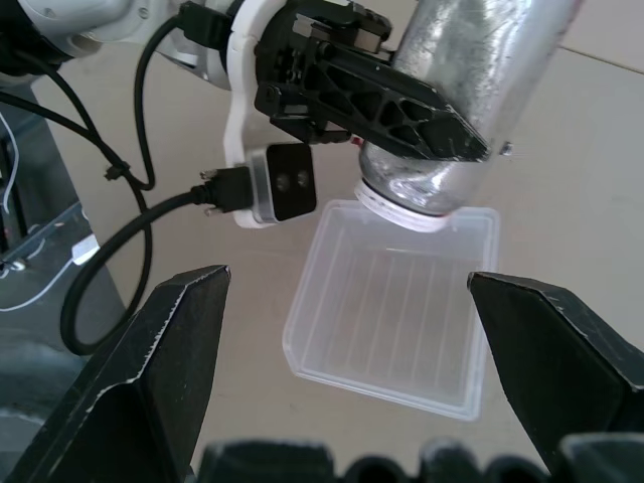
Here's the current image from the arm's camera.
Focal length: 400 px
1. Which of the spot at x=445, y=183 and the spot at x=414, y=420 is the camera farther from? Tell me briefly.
It would be the spot at x=414, y=420.
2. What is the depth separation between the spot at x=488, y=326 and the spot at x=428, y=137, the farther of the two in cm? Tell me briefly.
About 4.5 cm further away.
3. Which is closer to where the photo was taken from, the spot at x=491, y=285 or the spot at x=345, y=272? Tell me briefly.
The spot at x=491, y=285, I think.
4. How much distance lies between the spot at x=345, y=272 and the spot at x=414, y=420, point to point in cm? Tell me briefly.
10.7 cm or so.
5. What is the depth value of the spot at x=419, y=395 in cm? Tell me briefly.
The depth is 22.9 cm.
